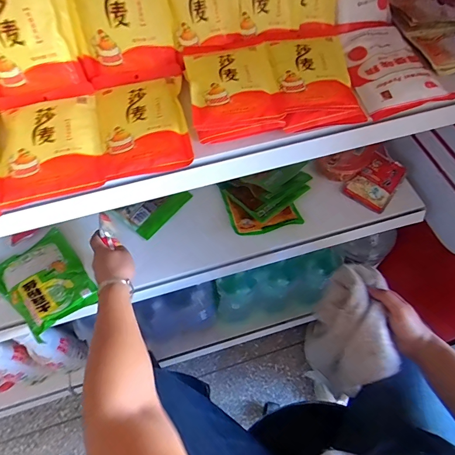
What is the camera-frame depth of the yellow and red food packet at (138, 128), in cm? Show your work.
Edges: (137, 82), (150, 174)
Physical size parallel to the image plane ≈ 11.3 cm
Size in pixels = √((150 − 137)² + (174 − 82)²) = 93 px
Focal length ≈ 350 px
Distance from the camera = focal length × physical size ÷ size in pixels = 350 × 11.3 ÷ 93 = 42.5 cm
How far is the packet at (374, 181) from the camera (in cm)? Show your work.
Edges: (396, 161), (359, 203)
Physical size parallel to the image plane ≈ 12.2 cm
Size in pixels = √((396 − 359)² + (203 − 161)²) = 56 px
Distance from the camera = focal length × physical size ÷ size in pixels = 350 × 12.2 ÷ 56 = 76.2 cm
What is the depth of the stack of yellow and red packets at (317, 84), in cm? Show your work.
Edges: (308, 38), (325, 126)
Physical size parallel to the image plane ≈ 11.4 cm
Size in pixels = √((325 − 308)² + (126 − 38)²) = 90 px
Distance from the camera = focal length × physical size ÷ size in pixels = 350 × 11.4 ÷ 90 = 44.3 cm
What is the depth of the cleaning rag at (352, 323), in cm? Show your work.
Edges: (352, 263), (352, 398)
Physical size parallel to the image plane ≈ 23.5 cm
Size in pixels = 398 − 263 = 135 px
Distance from the camera = focal length × physical size ÷ size in pixels = 350 × 23.5 ÷ 135 = 60.9 cm
